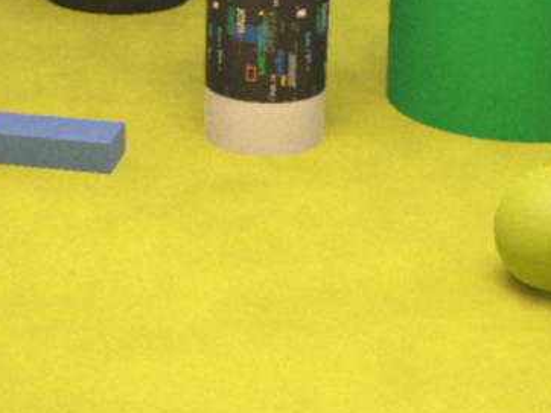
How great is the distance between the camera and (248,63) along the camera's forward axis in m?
1.15

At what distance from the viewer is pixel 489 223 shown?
1.08m

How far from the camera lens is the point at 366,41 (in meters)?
1.44

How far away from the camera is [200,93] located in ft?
4.25

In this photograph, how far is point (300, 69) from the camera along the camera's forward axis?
3.802 feet

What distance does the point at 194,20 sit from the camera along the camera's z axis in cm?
147.8

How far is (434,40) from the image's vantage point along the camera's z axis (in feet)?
4.00

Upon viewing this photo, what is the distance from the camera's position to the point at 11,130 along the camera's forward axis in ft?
3.75

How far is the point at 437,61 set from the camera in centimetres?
122.2
